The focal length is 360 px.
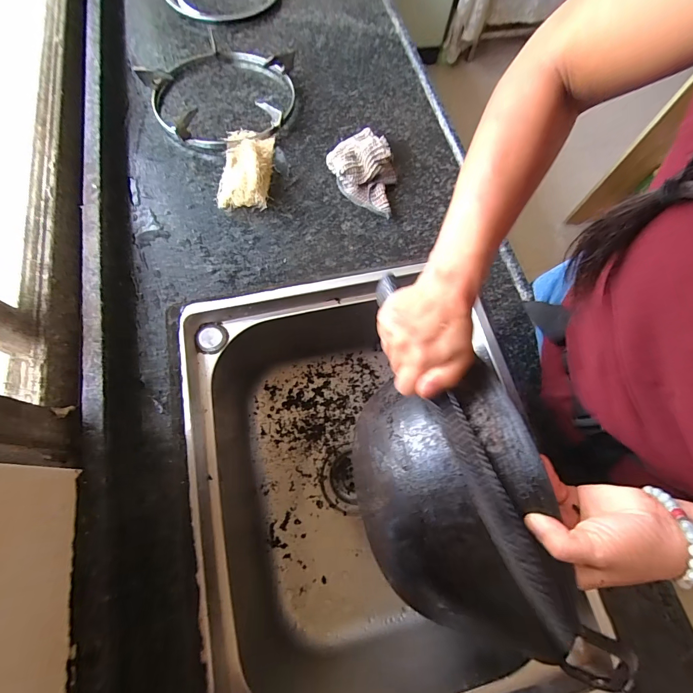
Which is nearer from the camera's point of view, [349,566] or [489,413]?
[489,413]

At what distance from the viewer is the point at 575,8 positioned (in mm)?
264

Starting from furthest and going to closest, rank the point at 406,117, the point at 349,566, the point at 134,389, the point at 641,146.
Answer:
the point at 641,146
the point at 406,117
the point at 349,566
the point at 134,389

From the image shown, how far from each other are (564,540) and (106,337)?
46.5 centimetres

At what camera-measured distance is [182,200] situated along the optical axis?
511mm

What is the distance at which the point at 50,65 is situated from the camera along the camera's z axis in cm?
52.2

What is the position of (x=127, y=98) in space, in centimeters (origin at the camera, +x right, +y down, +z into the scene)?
(-35.9, -40.6, 58.9)

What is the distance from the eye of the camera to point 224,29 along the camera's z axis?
67.5cm

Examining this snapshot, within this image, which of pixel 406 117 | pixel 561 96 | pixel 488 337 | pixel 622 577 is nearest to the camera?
pixel 622 577

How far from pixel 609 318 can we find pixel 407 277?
262 millimetres

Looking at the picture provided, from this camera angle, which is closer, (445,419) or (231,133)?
(445,419)

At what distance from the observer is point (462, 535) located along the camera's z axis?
0.29 m

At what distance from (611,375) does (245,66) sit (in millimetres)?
736

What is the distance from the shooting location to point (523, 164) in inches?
12.09

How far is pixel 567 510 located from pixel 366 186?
0.46m

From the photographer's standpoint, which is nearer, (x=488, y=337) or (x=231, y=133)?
(x=488, y=337)

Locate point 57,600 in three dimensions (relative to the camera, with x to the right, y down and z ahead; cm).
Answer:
(-22.8, 20.0, 28.4)

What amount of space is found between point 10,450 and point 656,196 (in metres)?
0.49

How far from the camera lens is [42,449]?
322mm

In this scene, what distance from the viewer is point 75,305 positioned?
418 mm

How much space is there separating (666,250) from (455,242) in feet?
0.49

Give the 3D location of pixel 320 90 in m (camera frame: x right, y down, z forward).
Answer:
(-0.045, -0.441, 0.619)

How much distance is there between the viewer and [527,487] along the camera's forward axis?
27.5cm
